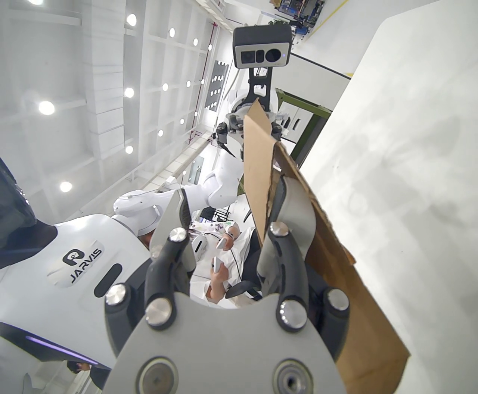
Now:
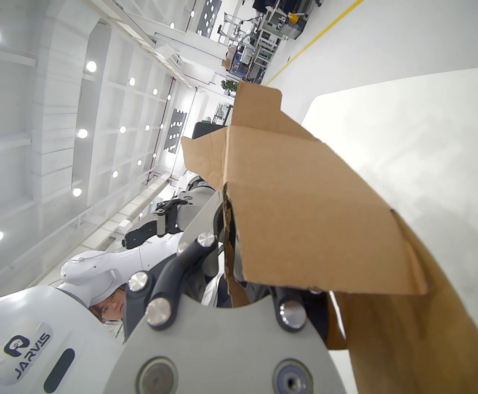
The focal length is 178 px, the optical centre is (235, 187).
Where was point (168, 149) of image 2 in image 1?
[210, 107]
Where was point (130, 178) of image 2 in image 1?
[174, 136]
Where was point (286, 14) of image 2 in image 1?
out of view
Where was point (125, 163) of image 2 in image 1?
[169, 122]
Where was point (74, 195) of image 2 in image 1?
[127, 153]
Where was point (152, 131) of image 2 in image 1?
[194, 87]
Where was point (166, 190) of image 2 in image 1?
[207, 149]
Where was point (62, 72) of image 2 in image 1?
[105, 29]
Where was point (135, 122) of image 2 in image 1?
[176, 78]
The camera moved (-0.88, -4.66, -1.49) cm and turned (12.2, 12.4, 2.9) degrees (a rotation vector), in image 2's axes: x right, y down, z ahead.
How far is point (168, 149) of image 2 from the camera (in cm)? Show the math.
Same point in image 1: (210, 107)
Lens distortion: small
With the camera's turn undone = (210, 107) rotated by (-12.2, -12.4, -2.9) degrees = (169, 148)
Disparity in x = 169 − 168 = 1 px, too small to triangulate
Estimated depth ≈ 693.9 cm
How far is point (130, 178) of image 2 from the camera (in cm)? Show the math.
Same point in image 1: (174, 136)
Lens distortion: small
With the camera's turn undone = (174, 136) rotated by (-12.2, -12.4, -2.9) degrees = (128, 176)
Disparity in x = 128 − 130 = -2 px, too small to triangulate
Estimated depth ≈ 628.5 cm
